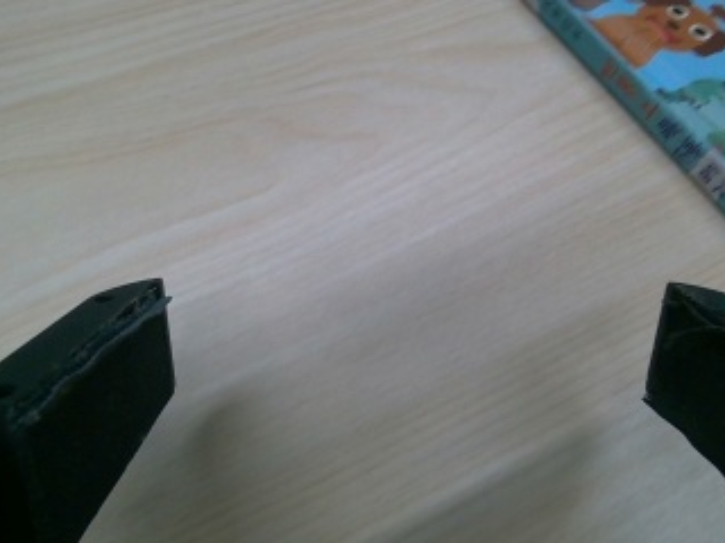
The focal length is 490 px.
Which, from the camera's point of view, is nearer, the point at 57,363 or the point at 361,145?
the point at 57,363

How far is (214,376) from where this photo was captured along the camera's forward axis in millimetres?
115

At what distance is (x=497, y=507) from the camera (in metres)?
0.101

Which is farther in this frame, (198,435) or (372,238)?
(372,238)

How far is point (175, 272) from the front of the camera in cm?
12.6

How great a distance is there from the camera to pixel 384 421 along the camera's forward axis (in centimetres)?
11.0

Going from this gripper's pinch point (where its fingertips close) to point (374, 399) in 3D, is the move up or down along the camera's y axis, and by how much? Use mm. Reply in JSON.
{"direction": "down", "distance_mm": 22}

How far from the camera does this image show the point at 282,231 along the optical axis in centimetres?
13.1

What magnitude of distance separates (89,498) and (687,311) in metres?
0.091

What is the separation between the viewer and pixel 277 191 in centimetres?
13.6

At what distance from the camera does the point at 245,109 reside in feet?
0.489

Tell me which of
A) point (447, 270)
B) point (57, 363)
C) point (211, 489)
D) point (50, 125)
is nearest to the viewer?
point (57, 363)

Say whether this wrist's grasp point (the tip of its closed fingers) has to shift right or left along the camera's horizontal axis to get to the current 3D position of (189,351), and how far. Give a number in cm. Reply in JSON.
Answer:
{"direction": "left", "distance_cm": 5.1}

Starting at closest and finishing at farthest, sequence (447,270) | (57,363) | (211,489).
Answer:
(57,363) → (211,489) → (447,270)

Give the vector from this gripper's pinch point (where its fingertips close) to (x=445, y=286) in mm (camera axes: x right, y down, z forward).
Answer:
(11, -4, 10)

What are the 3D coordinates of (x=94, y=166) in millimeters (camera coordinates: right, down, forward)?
(-77, -30, 140)

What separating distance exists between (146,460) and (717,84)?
184 mm

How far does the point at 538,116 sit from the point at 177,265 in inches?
4.43

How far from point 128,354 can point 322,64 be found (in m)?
0.117

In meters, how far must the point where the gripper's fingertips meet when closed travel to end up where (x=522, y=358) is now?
0.031

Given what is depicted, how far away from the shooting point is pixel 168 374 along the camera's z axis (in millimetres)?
86

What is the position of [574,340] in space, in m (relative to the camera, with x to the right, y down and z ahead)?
(0.051, 0.017, 0.117)

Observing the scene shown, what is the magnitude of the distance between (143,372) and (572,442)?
0.088 metres

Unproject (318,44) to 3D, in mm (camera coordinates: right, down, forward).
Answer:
(-14, -75, 161)

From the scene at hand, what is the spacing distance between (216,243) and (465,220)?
0.218ft

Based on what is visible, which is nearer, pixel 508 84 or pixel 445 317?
pixel 445 317

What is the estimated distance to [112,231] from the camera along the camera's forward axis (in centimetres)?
13.1
